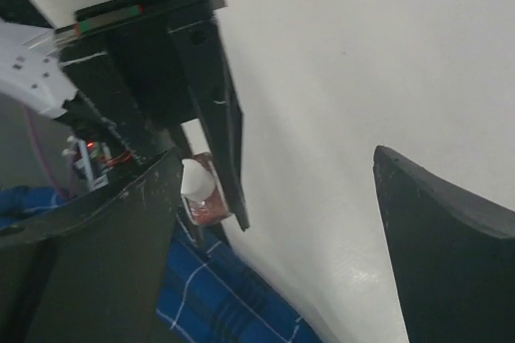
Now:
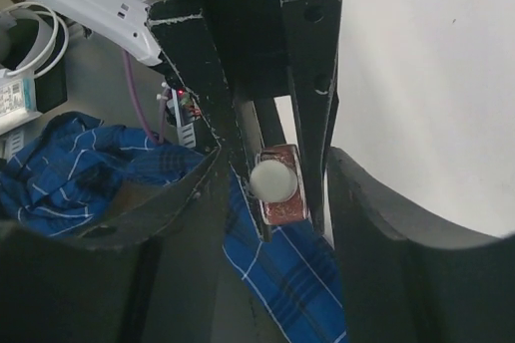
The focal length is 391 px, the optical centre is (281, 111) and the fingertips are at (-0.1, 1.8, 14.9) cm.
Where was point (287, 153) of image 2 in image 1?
[202, 161]
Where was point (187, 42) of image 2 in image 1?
[96, 76]
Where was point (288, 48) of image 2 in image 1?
[185, 70]
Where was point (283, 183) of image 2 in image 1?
[205, 182]
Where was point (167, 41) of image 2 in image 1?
[79, 78]
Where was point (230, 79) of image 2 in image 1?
[140, 105]
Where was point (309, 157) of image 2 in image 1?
[221, 159]
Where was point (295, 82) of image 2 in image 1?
[197, 98]
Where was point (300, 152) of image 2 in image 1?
[213, 155]
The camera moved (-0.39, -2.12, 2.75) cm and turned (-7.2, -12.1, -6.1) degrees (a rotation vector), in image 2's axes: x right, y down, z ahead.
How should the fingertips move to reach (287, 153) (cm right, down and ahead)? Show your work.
Same point in image 1: (202, 161)
Lens distortion: small
With the camera's turn undone = (202, 161) rotated by (7.2, 12.1, 6.1) degrees = (284, 107)
Parallax in y = 107 − 153 = -46 px
Pixels from centre = 107 − 111 = -4 px
Depth = (focal length × move down − pixels from centre × move ahead) ÷ parallax = (391 × (-2.12) − (-4) × 2.75) ÷ (-46) = (-828.92 − (-11)) ÷ (-46) = -817.92 ÷ (-46) = 17.8 cm
Right of the camera = (x − centre x) × depth ÷ focal length = (287 − 281) × 17.8 ÷ 391 = 0.3 cm
Down from the camera = (y − centre y) × depth ÷ focal length = (153 − 111) × 17.8 ÷ 391 = 1.9 cm
From the fingertips = (right, down, depth) − fingertips = (0.3, 1.9, 17.8) − (-0.1, 1.8, 14.9) = (0.4, 0.1, 2.9) cm
Between the fingers? no
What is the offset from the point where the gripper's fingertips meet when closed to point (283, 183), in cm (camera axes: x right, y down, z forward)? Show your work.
Same point in image 1: (205, 182)
Lens distortion: small
With the camera's turn undone = (205, 182) rotated by (7.2, 12.1, 6.1) degrees = (285, 127)
Parallax in y = 127 − 183 = -56 px
Pixels from centre = 127 − 111 = 16 px
Depth = (focal length × move down − pixels from centre × move ahead) ÷ parallax = (391 × (-2.12) − 16 × 2.75) ÷ (-56) = (-828.92 − 44) ÷ (-56) = -872.92 ÷ (-56) = 15.6 cm
Right of the camera = (x − centre x) × depth ÷ focal length = (283 − 281) × 15.6 ÷ 391 = 0.1 cm
Down from the camera = (y − centre y) × depth ÷ focal length = (183 − 111) × 15.6 ÷ 391 = 2.9 cm
From the fingertips = (right, down, depth) − fingertips = (0.1, 2.9, 15.6) − (-0.1, 1.8, 14.9) = (0.2, 1.1, 0.7) cm
Between the fingers? maybe
